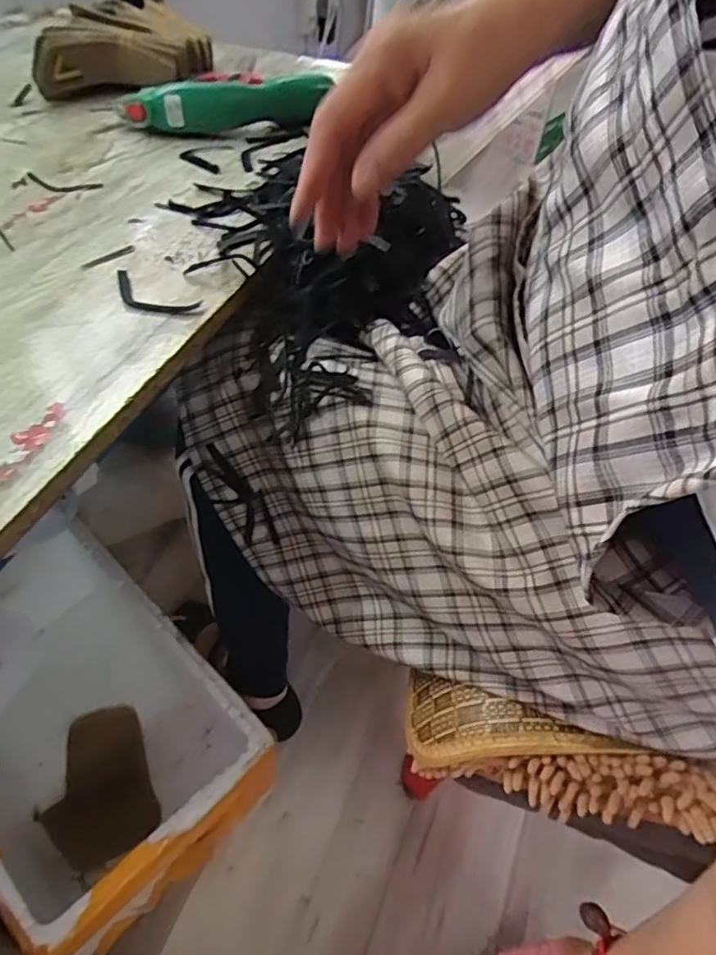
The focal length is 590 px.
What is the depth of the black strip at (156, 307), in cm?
42.7
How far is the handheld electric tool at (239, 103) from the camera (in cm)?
58.3
